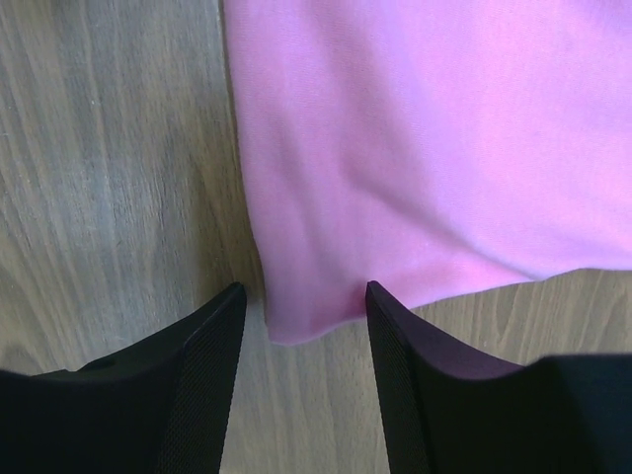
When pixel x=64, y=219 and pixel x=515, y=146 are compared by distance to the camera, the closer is pixel x=64, y=219.
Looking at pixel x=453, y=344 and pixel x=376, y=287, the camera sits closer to pixel x=453, y=344.
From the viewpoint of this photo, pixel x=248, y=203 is 5.6 inches away.
